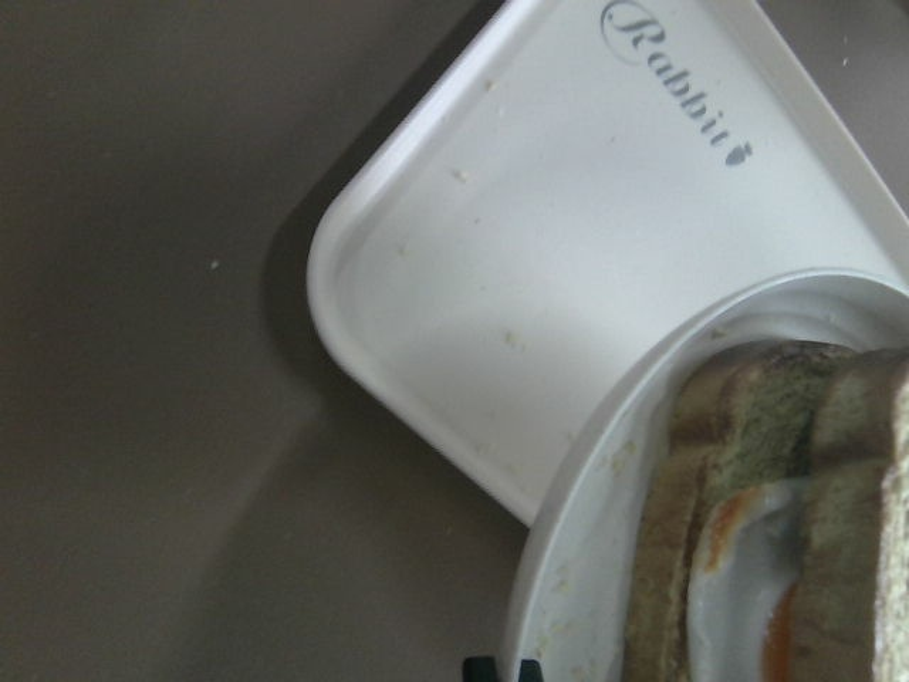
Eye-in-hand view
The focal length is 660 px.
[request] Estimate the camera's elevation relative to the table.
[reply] The camera is at 19.5 cm.
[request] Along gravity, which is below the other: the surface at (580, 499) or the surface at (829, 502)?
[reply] It's the surface at (580, 499).
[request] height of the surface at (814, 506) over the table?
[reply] It's 8.2 cm up.
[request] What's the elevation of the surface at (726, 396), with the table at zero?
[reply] It's 7.1 cm up.
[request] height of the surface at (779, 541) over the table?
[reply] It's 7.7 cm up.
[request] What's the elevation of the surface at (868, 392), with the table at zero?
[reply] It's 9.0 cm up.
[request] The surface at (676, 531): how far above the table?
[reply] It's 6.4 cm up.
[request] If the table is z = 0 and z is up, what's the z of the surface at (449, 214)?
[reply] It's 0.0 cm up.
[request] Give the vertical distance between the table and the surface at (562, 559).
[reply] Its height is 5.6 cm.
